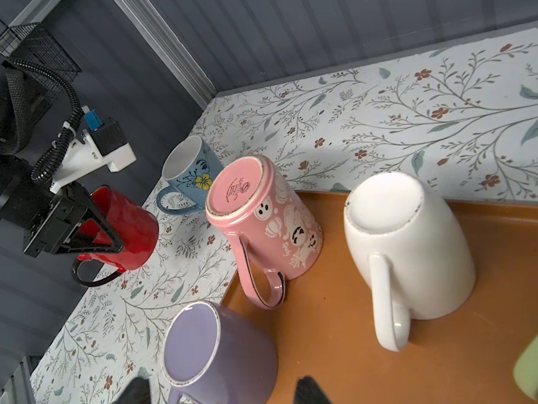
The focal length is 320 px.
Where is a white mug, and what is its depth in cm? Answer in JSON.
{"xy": [406, 241], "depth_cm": 20.7}
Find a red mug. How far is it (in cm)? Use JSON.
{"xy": [127, 218], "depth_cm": 39.7}
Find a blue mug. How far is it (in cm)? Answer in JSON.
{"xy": [193, 167], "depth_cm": 44.1}
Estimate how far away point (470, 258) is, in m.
0.24
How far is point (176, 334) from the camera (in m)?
0.31
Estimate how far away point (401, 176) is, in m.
0.22
